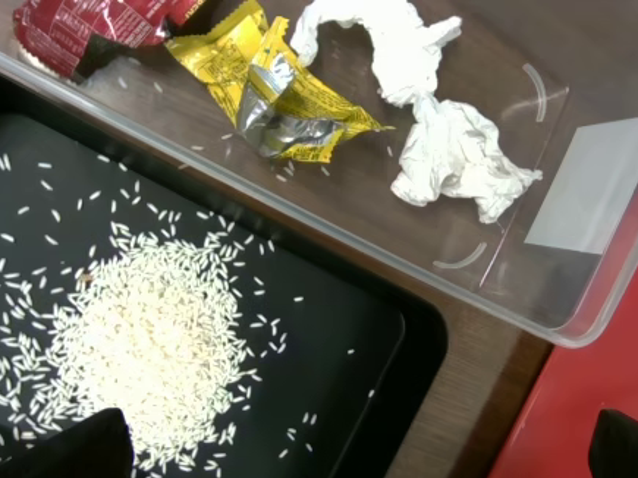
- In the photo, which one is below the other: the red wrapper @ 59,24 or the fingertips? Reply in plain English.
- In the photo, the fingertips are below the red wrapper @ 59,24.
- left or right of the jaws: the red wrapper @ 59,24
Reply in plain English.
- left
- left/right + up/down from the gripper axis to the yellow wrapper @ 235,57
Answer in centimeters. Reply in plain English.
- The alignment correction needed for the yellow wrapper @ 235,57 in the end effector's frame is 6.6 cm to the left and 6.1 cm up.
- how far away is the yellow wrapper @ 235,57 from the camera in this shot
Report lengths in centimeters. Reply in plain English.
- 24.6 cm or so.
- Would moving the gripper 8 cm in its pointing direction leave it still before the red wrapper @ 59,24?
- Yes.
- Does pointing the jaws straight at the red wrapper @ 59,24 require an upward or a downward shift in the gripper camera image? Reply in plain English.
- I'd say up.
